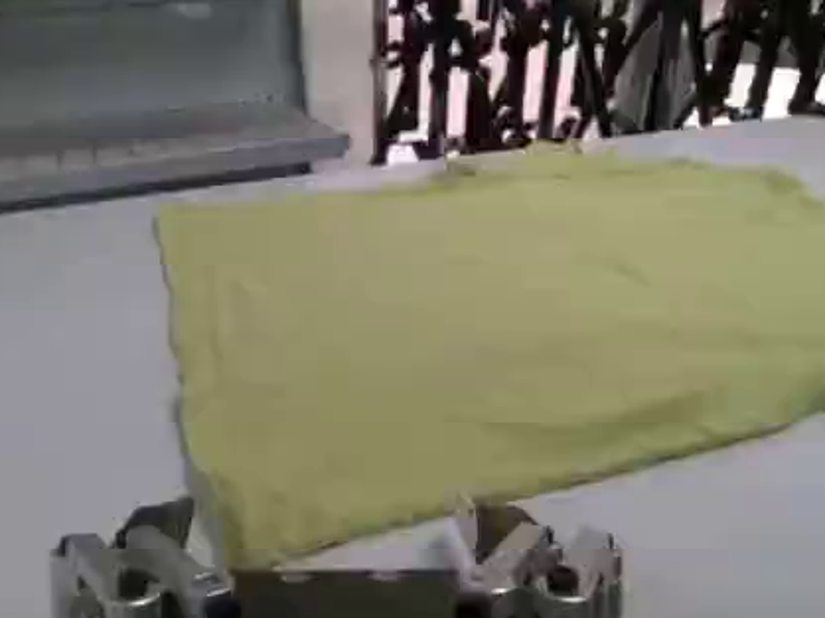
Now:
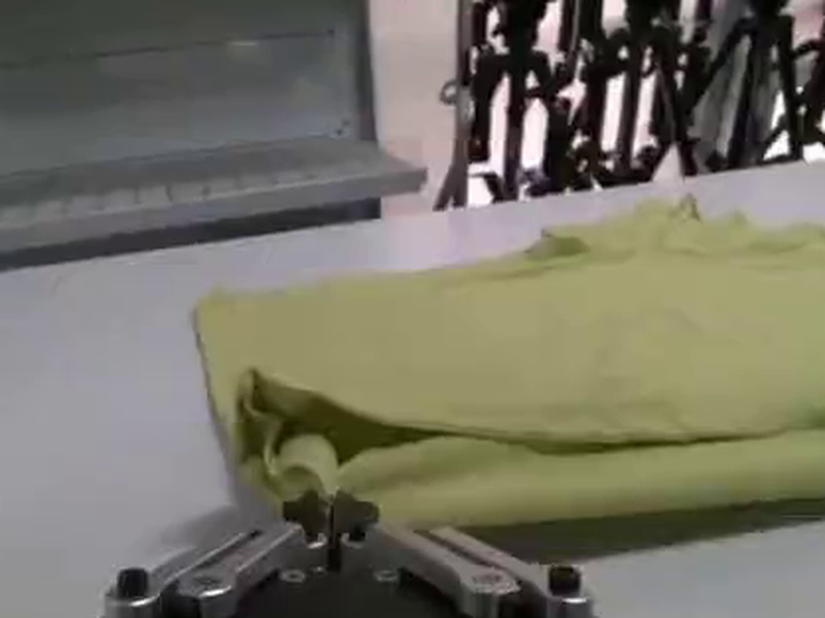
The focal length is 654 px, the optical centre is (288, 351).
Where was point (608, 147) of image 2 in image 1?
[530, 117]
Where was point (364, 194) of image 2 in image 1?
[292, 159]
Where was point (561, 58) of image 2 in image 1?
[482, 27]
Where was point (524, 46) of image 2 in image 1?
[447, 14]
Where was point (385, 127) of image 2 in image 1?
[315, 94]
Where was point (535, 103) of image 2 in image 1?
[457, 71]
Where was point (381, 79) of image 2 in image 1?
[312, 46]
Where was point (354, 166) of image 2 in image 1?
[283, 132]
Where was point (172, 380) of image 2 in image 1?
[59, 323]
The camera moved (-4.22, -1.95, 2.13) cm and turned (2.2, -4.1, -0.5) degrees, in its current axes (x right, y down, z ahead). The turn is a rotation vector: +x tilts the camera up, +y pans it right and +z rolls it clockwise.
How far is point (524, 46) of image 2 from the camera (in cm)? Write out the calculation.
Same point in image 1: (447, 14)
Lens distortion: small
Corrected for the turn = (447, 14) rotated by (-2.2, 4.1, 0.5) degrees = (497, 40)
Shift in x = 497 - 524 = -27 px
Pixels from centre = 497 - 288 = 209 px
Depth = (focal length * move right - pixels from centre * move ahead) / shift = (654 * (-4.22) - 209 * 2.13) / (-27) = (-2759.88 - 445.17) / (-27) = -3205.05 / (-27) = 118.7 cm
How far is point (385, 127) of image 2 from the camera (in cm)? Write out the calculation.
Same point in image 1: (315, 94)
Lens distortion: small
Corrected for the turn = (315, 94) rotated by (-2.2, 4.1, 0.5) degrees = (364, 122)
Shift in x = 364 - 385 = -21 px
Pixels from centre = 364 - 288 = 76 px
Depth = (focal length * move right - pixels from centre * move ahead) / shift = (654 * (-4.22) - 76 * 2.13) / (-21) = (-2759.88 - 161.88) / (-21) = -2921.76 / (-21) = 139.1 cm
